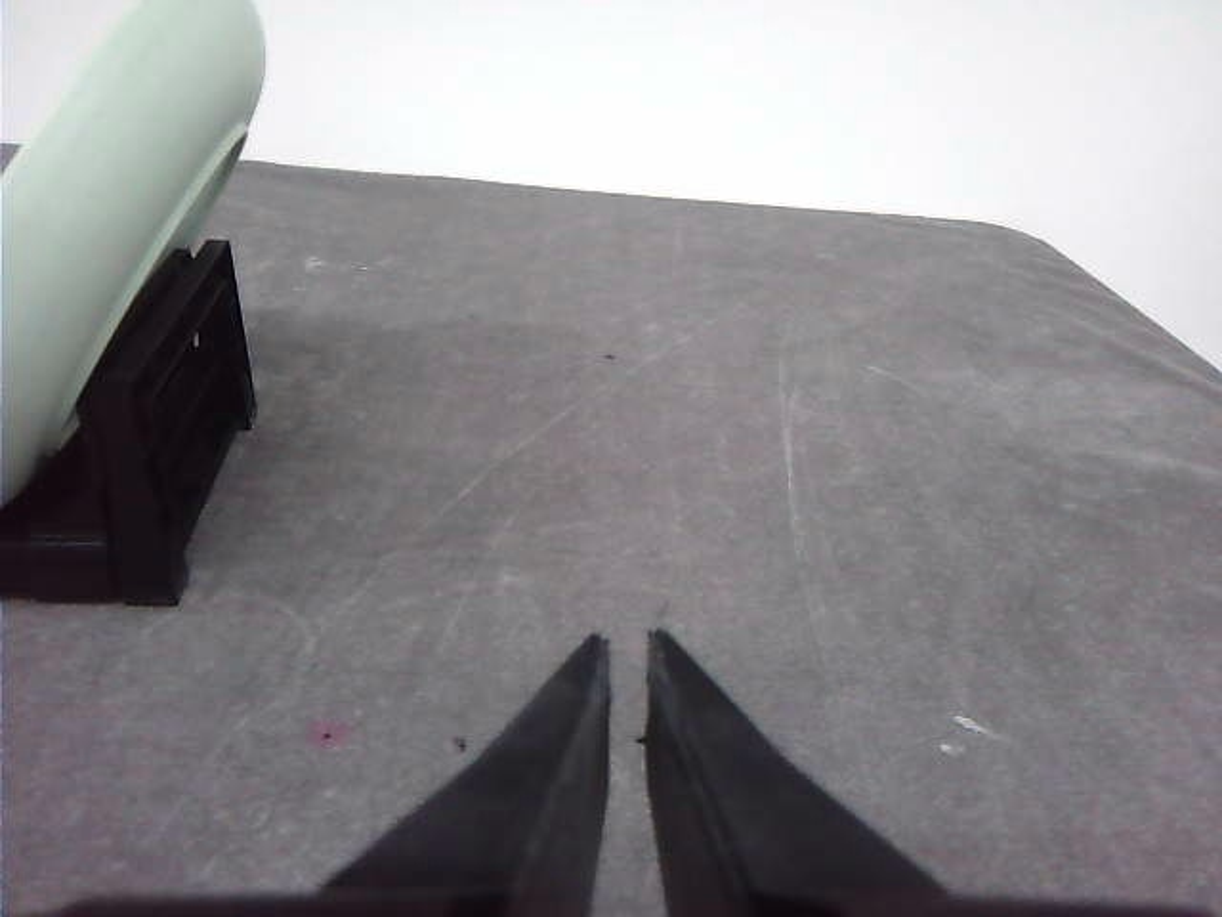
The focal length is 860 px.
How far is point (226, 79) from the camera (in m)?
0.23
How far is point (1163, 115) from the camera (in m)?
0.69
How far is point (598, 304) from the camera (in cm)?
50.9
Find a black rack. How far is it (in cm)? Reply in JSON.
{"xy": [100, 526], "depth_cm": 26.6}
